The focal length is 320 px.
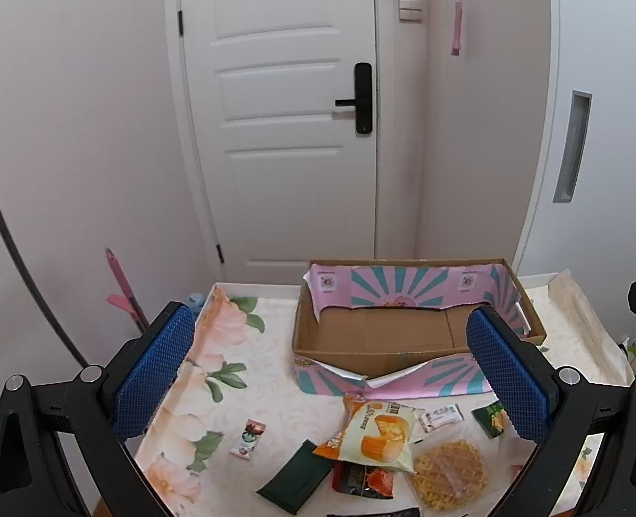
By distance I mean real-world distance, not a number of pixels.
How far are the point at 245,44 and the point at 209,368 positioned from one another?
1089 millimetres

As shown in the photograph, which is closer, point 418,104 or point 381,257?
point 418,104

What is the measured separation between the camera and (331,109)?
1119mm

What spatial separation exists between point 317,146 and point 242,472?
44.34 inches

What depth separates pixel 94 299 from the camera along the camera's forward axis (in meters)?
0.758

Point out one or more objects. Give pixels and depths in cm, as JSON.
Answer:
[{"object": "cardboard box", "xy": [383, 338], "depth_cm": 48.5}, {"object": "yellow bag", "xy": [377, 436], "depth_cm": 30.3}]

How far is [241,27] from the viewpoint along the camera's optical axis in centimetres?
94.2

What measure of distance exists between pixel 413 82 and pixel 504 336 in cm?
119.3

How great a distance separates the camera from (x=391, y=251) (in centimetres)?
148.3

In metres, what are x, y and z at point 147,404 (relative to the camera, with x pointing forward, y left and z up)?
(0.077, 0.049, -0.044)

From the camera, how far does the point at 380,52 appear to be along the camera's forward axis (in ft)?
3.200

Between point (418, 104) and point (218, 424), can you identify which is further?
point (418, 104)

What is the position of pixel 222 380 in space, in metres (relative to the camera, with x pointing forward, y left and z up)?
(0.441, 0.140, -0.182)

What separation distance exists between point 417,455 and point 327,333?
23.5 cm

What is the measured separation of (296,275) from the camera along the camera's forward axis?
1598 mm

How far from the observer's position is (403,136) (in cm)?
115.9

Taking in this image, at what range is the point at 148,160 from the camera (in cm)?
99.2

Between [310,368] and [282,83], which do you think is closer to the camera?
[310,368]
